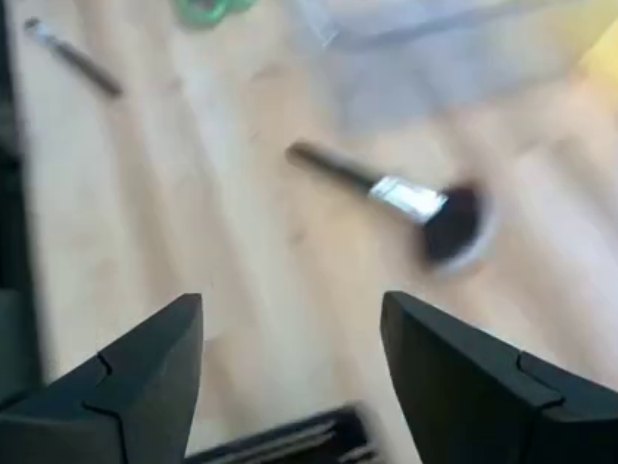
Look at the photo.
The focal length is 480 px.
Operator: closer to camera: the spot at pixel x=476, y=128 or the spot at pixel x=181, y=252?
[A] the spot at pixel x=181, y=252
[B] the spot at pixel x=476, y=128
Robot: A
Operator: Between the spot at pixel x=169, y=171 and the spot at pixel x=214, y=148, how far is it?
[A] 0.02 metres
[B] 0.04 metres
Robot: B
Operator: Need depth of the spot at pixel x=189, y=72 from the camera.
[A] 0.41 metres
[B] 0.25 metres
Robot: A
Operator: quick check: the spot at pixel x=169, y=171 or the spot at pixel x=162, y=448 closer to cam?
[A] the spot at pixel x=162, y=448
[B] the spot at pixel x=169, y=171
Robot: A
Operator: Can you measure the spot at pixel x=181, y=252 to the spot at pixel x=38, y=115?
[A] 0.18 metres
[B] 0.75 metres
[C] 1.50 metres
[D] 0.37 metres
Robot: A
